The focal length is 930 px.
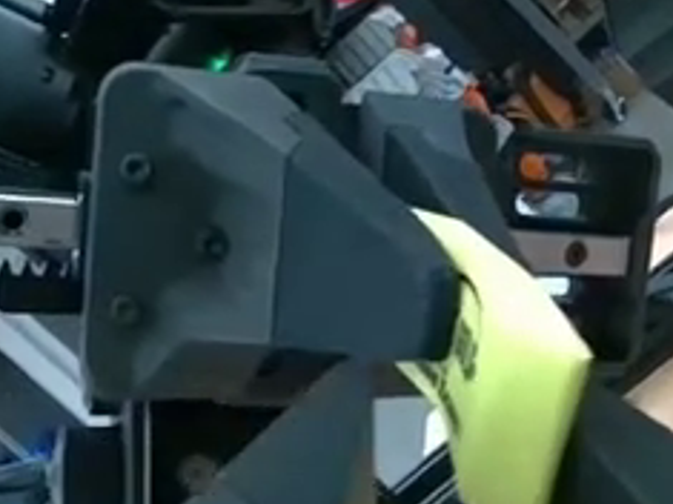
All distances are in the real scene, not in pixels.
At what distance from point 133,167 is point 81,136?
0.309 feet

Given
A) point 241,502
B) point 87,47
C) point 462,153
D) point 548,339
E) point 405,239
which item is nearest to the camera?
point 241,502

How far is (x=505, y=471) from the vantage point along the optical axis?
0.303 ft

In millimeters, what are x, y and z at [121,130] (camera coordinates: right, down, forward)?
(-36, -21, 158)

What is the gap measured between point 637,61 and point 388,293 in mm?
413

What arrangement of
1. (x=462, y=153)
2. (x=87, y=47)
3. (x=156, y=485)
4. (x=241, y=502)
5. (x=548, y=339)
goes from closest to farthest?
(x=241, y=502), (x=548, y=339), (x=462, y=153), (x=156, y=485), (x=87, y=47)

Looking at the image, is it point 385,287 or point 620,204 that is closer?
point 385,287

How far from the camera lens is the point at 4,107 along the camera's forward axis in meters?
0.238

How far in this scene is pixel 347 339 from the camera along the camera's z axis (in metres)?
0.125

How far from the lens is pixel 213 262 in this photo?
0.156 m

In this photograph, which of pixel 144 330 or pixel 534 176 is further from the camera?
pixel 534 176

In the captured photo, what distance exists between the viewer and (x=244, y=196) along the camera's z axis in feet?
0.482

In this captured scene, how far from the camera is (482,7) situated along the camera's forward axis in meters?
3.768

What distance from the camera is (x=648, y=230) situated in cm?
21.6

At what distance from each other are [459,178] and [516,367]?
5.5 centimetres

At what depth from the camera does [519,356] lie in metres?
0.091

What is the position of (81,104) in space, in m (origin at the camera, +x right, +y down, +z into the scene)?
(-0.067, -0.039, 0.246)

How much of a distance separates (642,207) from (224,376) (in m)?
0.110

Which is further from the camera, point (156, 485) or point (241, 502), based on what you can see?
point (156, 485)

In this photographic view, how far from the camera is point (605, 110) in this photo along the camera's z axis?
3803 mm

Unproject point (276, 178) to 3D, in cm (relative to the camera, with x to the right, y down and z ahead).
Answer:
(-0.9, -1.1, 13.8)

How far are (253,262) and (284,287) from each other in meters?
0.010

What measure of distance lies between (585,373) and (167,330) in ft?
0.291
